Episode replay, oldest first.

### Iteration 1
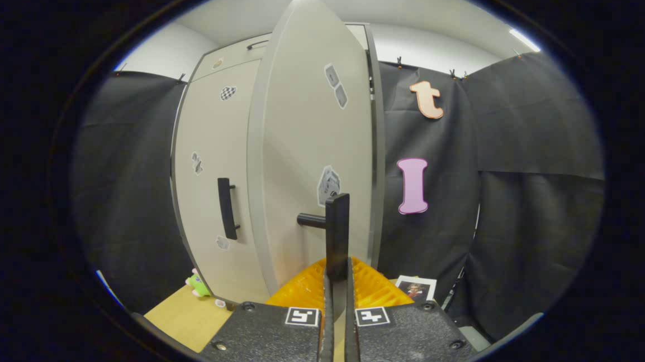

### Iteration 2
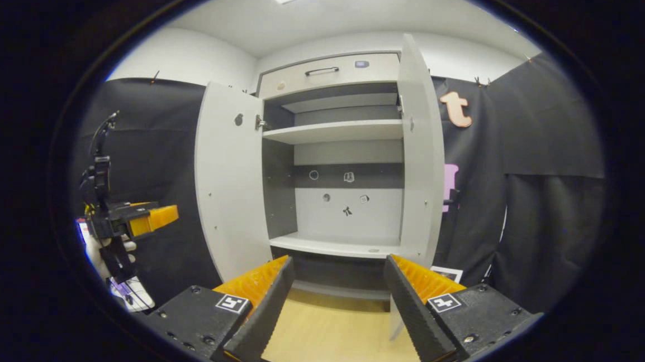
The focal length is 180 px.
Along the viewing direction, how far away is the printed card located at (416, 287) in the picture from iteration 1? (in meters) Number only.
0.519

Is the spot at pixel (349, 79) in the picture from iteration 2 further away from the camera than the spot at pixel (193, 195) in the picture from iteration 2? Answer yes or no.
no

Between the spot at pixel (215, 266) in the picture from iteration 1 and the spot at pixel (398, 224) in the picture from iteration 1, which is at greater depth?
spot at pixel (398, 224) in the picture from iteration 1

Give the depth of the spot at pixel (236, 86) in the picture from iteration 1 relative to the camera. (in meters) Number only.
0.338

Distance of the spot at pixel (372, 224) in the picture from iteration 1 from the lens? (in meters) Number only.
0.316

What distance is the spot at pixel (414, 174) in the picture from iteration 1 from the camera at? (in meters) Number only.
0.804

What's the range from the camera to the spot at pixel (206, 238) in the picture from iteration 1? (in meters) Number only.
0.380

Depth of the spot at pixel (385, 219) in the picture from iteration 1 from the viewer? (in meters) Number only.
0.845

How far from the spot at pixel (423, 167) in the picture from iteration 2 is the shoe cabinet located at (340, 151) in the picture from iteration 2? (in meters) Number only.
0.610

